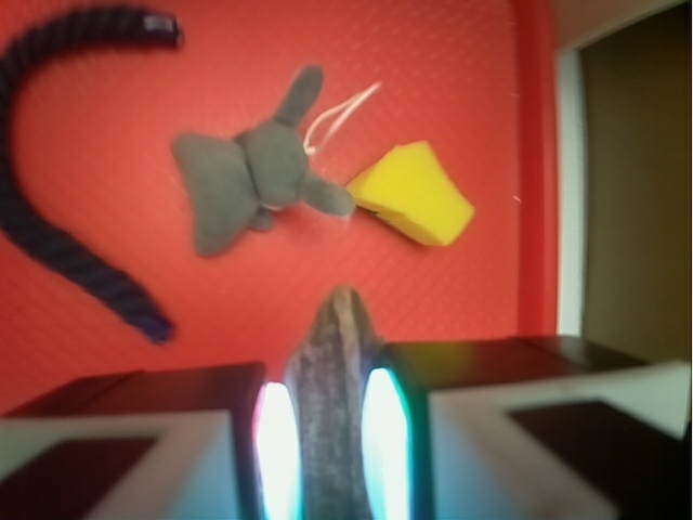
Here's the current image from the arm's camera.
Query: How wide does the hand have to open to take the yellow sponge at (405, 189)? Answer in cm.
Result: 3.7
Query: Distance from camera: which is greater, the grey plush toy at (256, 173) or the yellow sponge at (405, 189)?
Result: yellow sponge
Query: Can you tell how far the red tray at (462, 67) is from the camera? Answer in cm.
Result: 20.2
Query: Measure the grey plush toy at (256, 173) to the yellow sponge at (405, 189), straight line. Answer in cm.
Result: 7.3
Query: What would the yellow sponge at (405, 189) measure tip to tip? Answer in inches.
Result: 2.2
